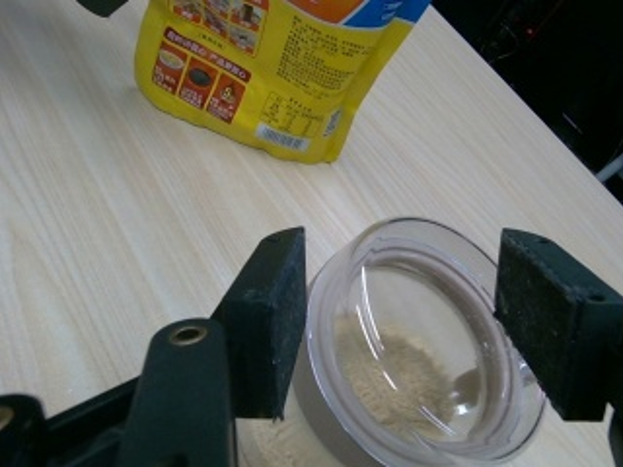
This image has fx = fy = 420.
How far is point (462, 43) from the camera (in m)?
0.556
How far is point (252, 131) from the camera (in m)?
0.267
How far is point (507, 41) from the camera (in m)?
1.840
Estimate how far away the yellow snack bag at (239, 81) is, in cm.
25.9
